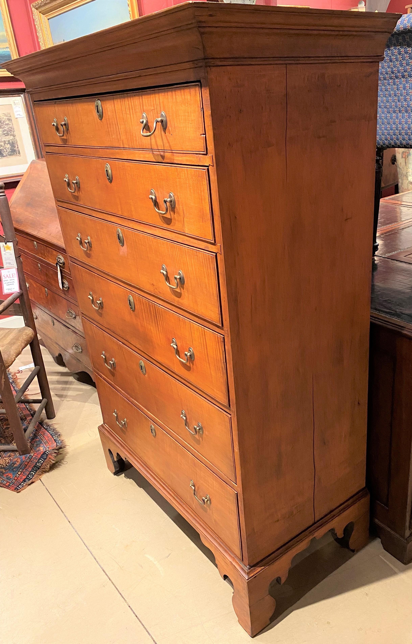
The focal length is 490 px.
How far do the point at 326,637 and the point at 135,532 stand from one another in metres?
0.80

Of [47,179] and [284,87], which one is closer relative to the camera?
[284,87]

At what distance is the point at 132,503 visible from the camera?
2078 millimetres

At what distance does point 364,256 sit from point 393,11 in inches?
131

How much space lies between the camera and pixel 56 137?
5.40 feet

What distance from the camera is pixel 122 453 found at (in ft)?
6.88

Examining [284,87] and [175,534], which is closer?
[284,87]

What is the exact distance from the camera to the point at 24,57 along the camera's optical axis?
150 centimetres

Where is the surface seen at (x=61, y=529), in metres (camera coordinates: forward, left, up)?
(1.99, 0.58, -0.84)

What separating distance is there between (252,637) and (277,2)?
3205mm

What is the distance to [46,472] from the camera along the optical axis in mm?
2318

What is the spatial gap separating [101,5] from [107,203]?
6.86 feet

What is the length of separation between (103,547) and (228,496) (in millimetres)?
768

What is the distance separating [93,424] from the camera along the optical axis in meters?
2.65

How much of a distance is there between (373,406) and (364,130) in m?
0.87

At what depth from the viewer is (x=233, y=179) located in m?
1.02

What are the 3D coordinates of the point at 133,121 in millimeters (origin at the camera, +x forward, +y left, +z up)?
(1204, 177, 491)

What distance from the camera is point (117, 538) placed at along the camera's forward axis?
1917 mm

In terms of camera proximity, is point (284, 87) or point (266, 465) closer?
point (284, 87)

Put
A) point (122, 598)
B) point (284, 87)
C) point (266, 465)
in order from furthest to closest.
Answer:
point (122, 598) > point (266, 465) > point (284, 87)

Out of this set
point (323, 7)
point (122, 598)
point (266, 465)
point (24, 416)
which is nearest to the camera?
point (266, 465)

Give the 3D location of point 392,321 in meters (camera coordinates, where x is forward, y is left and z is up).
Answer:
(1.49, -0.56, 0.00)

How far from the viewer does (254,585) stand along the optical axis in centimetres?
143
